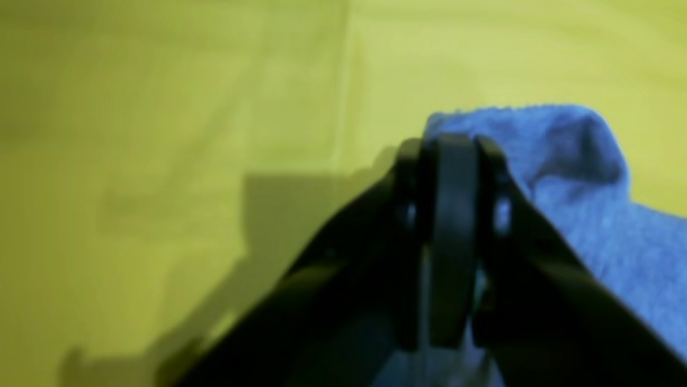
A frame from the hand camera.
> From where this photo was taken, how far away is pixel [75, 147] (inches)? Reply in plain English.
The distance between the lens and pixel [75, 147] is 8.1 inches.
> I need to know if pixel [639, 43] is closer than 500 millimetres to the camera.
yes
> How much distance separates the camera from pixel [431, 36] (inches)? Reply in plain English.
The depth of pixel [431, 36] is 8.8 inches.
